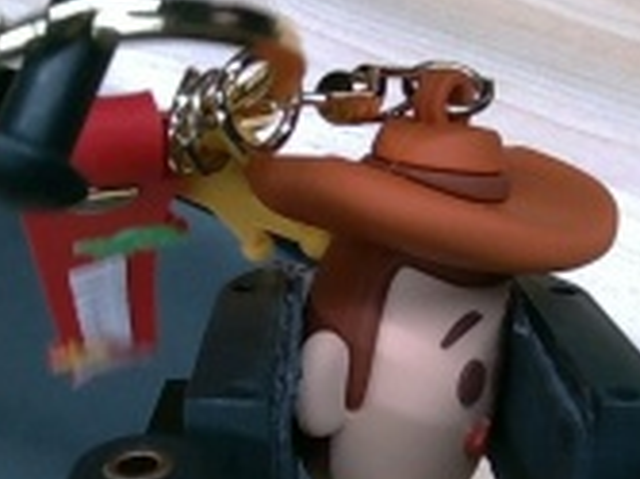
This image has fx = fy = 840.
distance from the cowboy keychain near x=408, y=365 to the rack near x=63, y=36	50 mm
the rack near x=63, y=36 depth (from camera)	88 mm
the cowboy keychain near x=408, y=365-the spot at pixel x=101, y=434 closer to camera	The cowboy keychain near x=408, y=365
the spot at pixel x=507, y=239 depth (from camera)	81 mm
